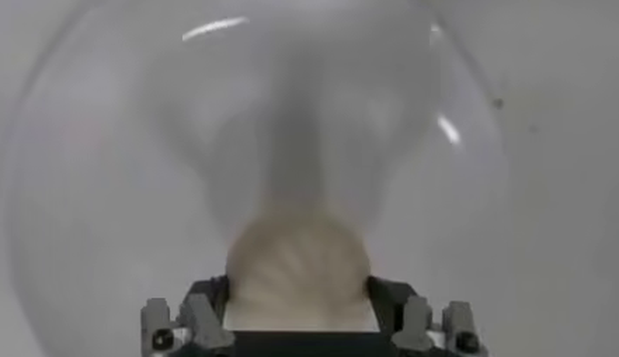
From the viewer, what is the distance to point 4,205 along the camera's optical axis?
244mm

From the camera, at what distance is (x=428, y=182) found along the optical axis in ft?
0.970

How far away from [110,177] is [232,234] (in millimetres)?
76

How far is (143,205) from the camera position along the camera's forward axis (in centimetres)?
26.1

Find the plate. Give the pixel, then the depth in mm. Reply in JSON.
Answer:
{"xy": [105, 200], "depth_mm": 255}

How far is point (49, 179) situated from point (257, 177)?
0.115 meters

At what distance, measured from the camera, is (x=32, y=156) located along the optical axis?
0.784 ft

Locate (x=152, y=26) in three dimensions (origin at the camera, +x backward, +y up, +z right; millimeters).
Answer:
(-253, 84, -87)

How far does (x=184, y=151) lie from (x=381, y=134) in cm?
11.9

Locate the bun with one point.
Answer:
(299, 263)

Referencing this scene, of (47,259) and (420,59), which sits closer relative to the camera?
(47,259)

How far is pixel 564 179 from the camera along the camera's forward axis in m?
0.319

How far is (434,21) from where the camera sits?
0.286 meters

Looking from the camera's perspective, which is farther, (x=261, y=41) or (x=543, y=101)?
(x=543, y=101)

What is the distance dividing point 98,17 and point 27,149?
8.0cm

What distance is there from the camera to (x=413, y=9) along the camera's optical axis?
283mm

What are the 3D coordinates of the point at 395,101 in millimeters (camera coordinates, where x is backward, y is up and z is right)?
(-290, 47, 52)

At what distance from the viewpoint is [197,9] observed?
10.20 inches

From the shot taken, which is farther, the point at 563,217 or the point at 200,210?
the point at 563,217
